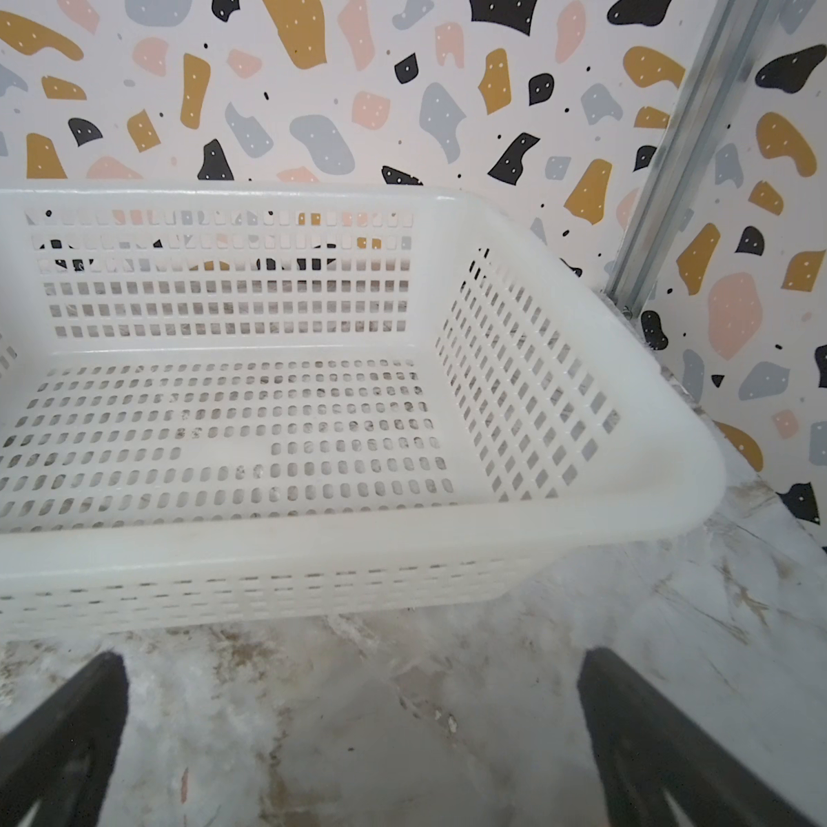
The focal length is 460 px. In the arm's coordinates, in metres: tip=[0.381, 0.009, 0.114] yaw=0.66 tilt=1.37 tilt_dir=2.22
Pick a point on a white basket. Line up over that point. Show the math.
White basket: pixel (205, 566)
Where the gripper would land: (341, 821)
Gap right in the image ≈ -0.036 m
Gap up in the image ≈ 0.020 m
Image right, in the arm's axes = (cos(yaw), sin(yaw)) = (cos(0.66), sin(0.66)) = (0.790, 0.613)
Image up, in the arm's axes = (-sin(yaw), cos(yaw)) = (-0.613, 0.790)
Move = gap right × image right + gap up × image up = -0.036 × (0.790, 0.613) + 0.020 × (-0.613, 0.790) = (-0.041, -0.006) m
Target = tip + move = (0.381, 0.009) + (-0.041, -0.006) = (0.340, 0.003) m
Length of the move = √((-0.041)² + (-0.006)²) = 0.041 m
Lined up before the move (within 0.02 m)? 0.041 ≥ 0.02, so no
